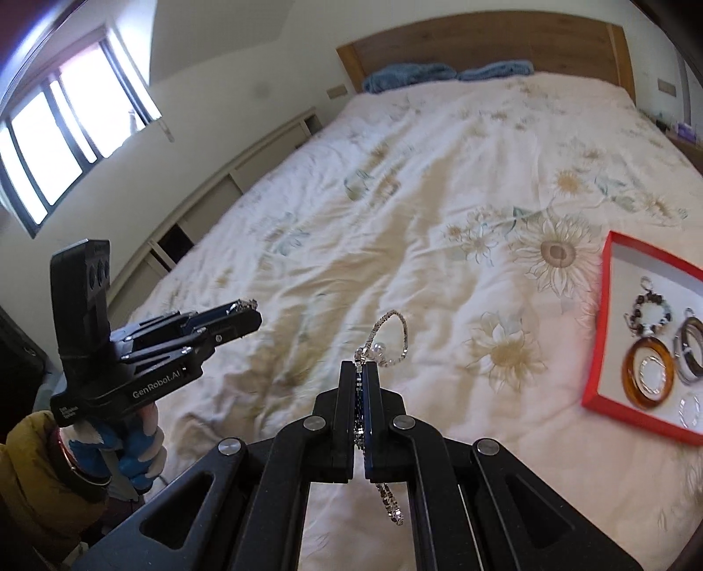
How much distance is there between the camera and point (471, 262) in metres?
0.328

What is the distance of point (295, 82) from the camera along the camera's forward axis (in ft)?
5.133

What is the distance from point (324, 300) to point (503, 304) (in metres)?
0.229

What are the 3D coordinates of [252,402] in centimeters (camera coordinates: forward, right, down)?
(31.0, -13.4, 13.2)

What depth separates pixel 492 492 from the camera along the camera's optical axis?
0.158 feet

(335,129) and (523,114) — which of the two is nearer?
(523,114)

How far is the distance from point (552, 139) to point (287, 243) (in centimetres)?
67.4

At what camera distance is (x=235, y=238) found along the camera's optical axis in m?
0.685

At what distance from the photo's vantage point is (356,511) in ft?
0.596

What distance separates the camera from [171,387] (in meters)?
0.124

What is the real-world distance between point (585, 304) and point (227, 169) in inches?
69.07

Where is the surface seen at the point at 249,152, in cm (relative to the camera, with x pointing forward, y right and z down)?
(147.0, -70.2, -95.6)

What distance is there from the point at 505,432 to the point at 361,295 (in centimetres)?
24.8

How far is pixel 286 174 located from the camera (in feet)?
3.040

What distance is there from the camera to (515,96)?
67.8 centimetres

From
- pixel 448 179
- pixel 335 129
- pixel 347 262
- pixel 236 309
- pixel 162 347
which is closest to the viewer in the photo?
pixel 162 347

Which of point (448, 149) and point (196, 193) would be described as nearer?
point (448, 149)
